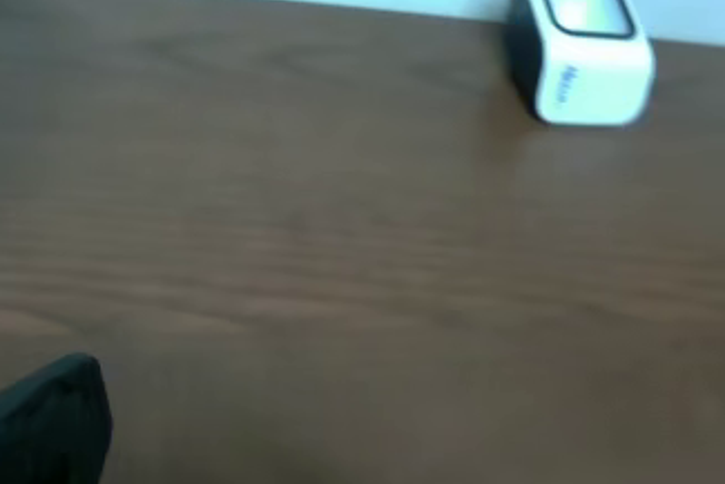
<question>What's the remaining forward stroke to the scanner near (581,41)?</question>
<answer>The approach depth from the fingertips to the scanner near (581,41) is about 42.4 centimetres.</answer>
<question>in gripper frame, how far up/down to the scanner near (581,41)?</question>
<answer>For the arm to point straight at the scanner near (581,41), its up/down shift in the end effector's frame is 9.0 centimetres down.</answer>
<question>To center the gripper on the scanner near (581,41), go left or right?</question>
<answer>For alignment with the scanner near (581,41), the direction of travel is right.</answer>
